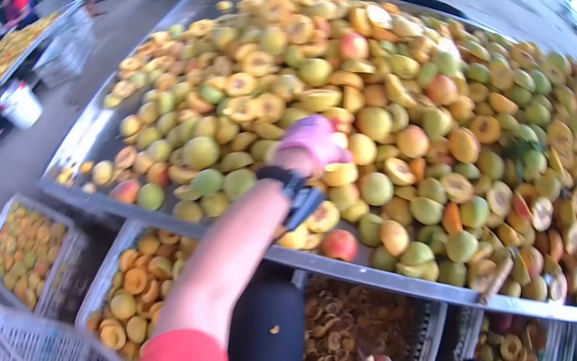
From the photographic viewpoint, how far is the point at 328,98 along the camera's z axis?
0.537 meters

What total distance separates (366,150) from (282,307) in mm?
319

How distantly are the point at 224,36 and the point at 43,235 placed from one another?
0.866m

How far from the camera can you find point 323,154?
1.279 ft

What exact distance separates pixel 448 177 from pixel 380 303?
0.402 meters

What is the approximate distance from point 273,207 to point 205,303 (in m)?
0.135

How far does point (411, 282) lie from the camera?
413mm

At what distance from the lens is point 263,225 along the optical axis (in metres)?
0.330

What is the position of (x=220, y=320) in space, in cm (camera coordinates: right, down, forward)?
(-6.7, 14.4, 26.7)

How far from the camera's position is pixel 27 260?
25.30 inches

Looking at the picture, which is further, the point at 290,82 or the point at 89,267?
the point at 89,267

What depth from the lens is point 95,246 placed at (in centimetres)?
80.8

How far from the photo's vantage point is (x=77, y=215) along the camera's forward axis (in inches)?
37.22

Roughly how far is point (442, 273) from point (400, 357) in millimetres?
315

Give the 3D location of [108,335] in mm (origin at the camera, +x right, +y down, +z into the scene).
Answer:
(-441, 383, 538)

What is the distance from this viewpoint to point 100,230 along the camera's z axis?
83.8cm

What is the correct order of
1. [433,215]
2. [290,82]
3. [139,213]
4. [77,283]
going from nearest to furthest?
[433,215] < [139,213] < [290,82] < [77,283]

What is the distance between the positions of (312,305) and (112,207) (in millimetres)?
538

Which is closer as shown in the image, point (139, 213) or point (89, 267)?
point (139, 213)

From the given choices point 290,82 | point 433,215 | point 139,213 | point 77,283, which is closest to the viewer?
point 433,215

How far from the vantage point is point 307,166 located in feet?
1.201

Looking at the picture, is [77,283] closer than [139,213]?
No

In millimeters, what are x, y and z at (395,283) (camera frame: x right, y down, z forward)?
(173, 156, 413)
